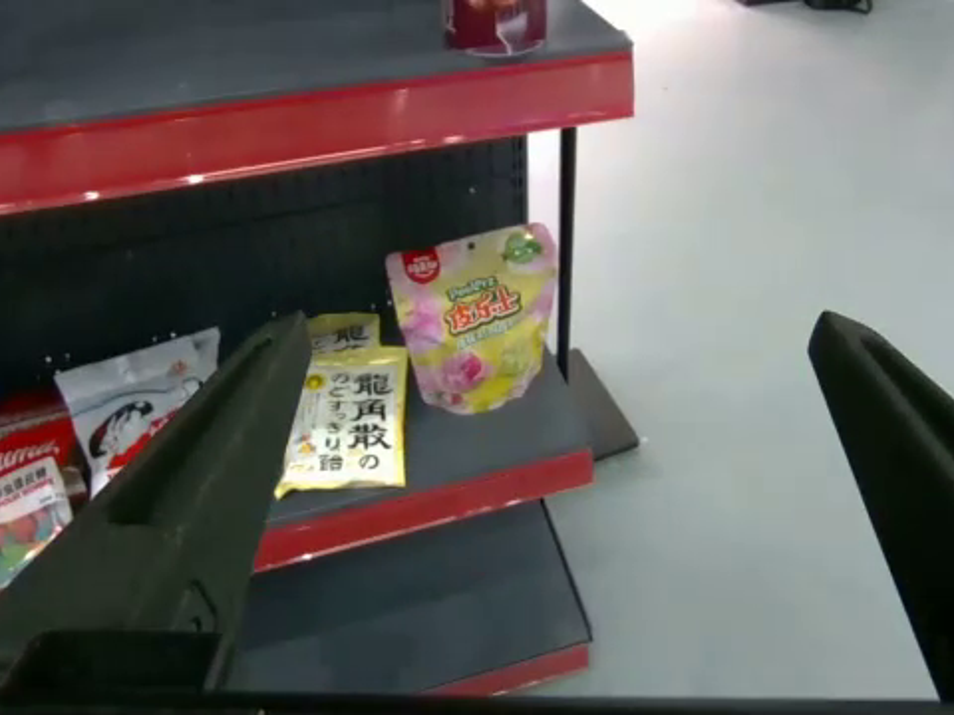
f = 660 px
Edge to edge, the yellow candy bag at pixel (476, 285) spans 15.9 centimetres.
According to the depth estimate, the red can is 38.8 centimetres from the camera.
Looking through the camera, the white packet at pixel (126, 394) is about 71.7 centimetres away.
